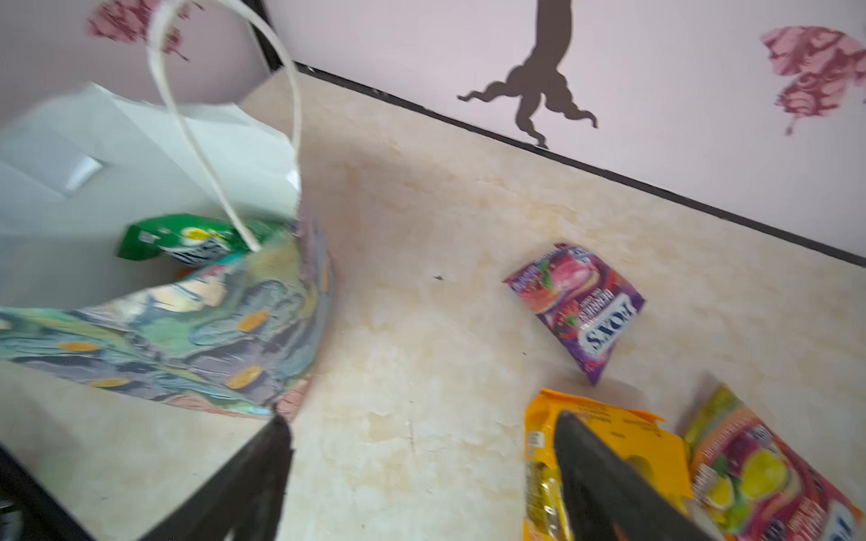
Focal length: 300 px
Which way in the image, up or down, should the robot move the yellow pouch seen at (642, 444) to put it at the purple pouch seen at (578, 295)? Up
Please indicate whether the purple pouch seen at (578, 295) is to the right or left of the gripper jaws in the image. Right
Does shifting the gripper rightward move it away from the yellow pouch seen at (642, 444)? No
